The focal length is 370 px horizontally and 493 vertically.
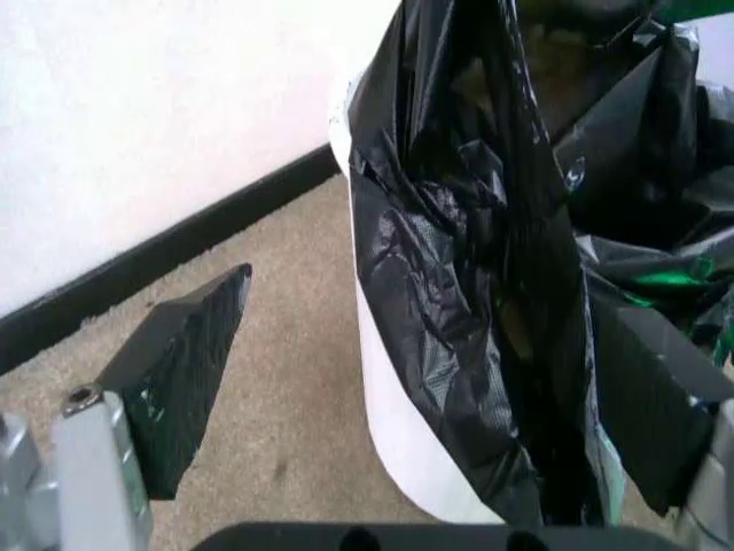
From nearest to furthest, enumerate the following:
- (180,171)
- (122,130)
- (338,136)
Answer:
1. (338,136)
2. (122,130)
3. (180,171)

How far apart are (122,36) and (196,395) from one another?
0.453m

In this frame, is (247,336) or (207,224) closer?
(247,336)

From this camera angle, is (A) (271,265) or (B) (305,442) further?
(A) (271,265)

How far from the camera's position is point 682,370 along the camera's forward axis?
0.078 metres

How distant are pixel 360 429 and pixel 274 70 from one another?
0.407 metres

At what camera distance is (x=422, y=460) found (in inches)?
12.52

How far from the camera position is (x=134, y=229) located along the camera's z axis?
0.504 metres

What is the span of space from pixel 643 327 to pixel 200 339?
0.109 metres

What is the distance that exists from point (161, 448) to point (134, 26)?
0.469 m

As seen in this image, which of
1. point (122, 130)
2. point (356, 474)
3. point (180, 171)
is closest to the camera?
point (356, 474)

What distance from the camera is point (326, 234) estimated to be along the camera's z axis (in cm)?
61.5

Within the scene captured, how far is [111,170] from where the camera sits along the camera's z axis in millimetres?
457

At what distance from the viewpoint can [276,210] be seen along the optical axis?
0.646 metres

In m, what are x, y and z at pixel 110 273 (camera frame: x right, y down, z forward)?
(-0.340, -0.002, 0.497)

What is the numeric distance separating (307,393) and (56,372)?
0.312m

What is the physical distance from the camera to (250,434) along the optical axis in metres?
0.411

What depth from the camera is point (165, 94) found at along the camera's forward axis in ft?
1.533

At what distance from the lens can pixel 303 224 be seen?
24.80 inches

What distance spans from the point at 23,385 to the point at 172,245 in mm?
210

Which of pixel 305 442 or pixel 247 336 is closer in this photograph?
pixel 305 442

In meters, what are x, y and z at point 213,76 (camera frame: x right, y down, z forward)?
(-0.201, -0.202, 0.499)

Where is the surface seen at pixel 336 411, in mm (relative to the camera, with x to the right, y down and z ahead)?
(-31, 117, 428)
